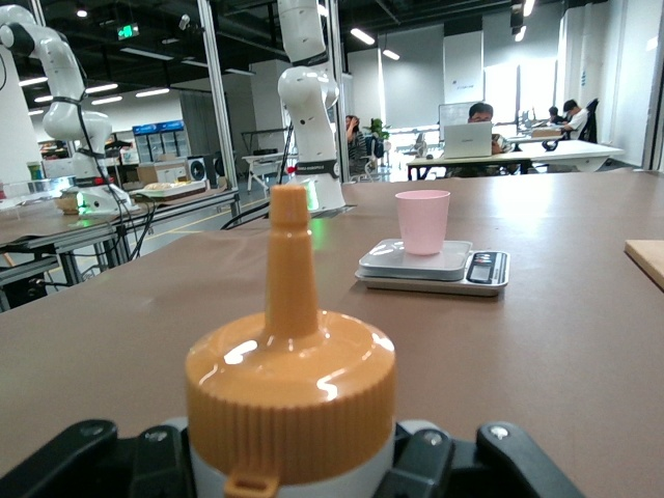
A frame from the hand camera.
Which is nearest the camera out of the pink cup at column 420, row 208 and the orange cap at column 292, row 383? The orange cap
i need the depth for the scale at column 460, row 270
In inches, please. 20.3 in
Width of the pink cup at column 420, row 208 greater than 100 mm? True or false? False
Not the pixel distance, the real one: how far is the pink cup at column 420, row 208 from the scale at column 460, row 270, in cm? 9.8 cm
